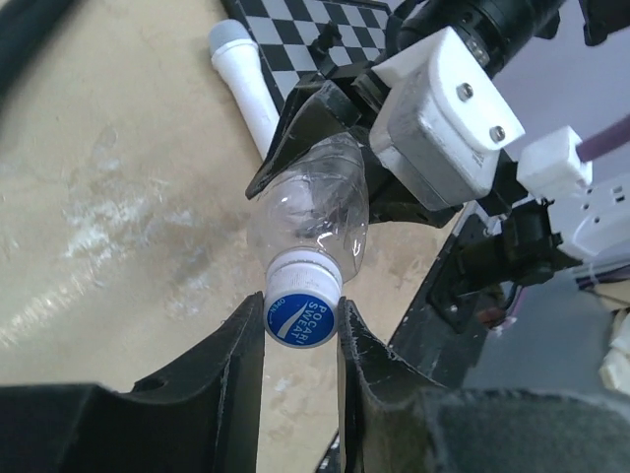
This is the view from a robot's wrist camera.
how far the white cap @ 305,281 from gripper fingers
Answer in inches. Leave out the unit.
0.5
how far the bottle @ 307,232 from gripper fingers
Answer in inches. Leave out the unit.
1.3
